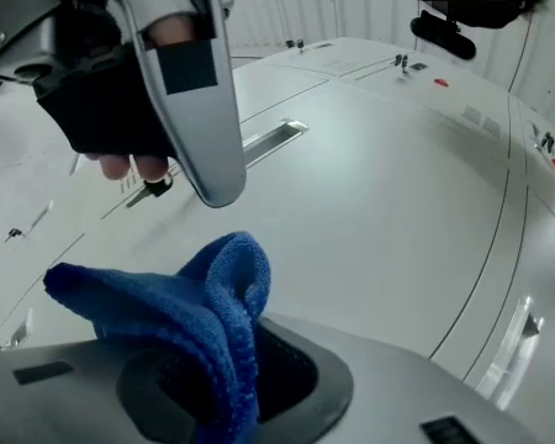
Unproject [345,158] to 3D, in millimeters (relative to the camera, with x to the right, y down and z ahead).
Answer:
(67, -60, 174)

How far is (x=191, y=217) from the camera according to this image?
0.158 m

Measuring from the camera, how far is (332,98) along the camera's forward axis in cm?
24.1

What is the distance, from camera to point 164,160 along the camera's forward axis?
3.40 inches

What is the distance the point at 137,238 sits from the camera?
0.153 m

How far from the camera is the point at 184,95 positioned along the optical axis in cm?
5.2

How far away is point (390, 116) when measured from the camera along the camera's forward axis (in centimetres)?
20.5

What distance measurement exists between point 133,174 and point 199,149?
230mm

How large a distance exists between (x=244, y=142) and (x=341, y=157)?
0.107 m

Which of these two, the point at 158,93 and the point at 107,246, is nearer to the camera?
the point at 158,93

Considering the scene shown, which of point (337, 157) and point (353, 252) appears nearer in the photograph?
point (353, 252)

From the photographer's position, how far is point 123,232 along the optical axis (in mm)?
159

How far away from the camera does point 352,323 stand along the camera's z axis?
10.4 centimetres

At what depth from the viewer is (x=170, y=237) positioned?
5.89 inches

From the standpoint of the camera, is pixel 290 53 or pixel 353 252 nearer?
pixel 353 252

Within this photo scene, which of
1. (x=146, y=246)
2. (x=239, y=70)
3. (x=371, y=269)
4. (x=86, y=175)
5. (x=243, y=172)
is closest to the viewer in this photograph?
(x=243, y=172)

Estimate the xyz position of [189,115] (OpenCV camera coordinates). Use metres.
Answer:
(-0.031, -0.039, 0.057)

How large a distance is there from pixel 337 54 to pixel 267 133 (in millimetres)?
401

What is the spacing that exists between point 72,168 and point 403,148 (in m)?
2.861

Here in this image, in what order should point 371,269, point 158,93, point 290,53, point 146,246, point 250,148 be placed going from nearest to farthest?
point 158,93
point 371,269
point 146,246
point 250,148
point 290,53

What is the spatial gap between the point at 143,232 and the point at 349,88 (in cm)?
35.0

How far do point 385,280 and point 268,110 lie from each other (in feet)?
0.811

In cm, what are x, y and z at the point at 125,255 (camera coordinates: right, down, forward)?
(-14.8, 3.5, 14.4)
